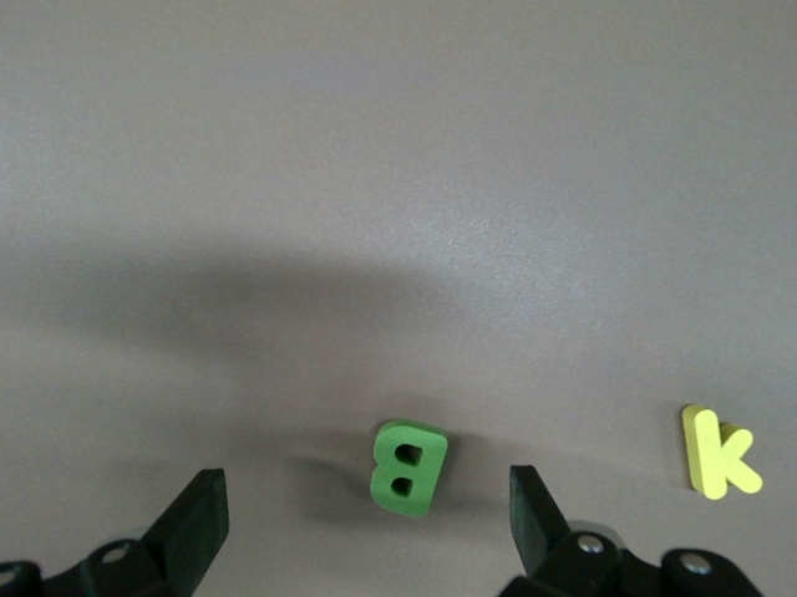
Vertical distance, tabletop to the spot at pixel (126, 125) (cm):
0.0
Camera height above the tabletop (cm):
17.2
